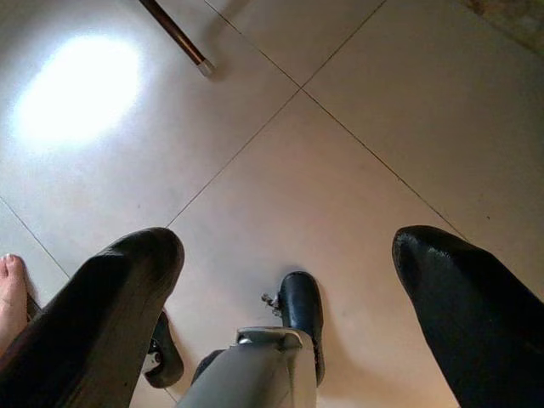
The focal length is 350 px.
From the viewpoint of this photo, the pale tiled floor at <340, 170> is 61 cm away.
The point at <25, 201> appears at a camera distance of 70 cm.
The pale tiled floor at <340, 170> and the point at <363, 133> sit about 8 cm from each other.
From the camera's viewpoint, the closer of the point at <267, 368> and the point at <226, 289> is the point at <267, 368>.
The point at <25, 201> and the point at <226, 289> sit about 46 cm from each other.
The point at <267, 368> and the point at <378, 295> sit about 41 cm from each other.
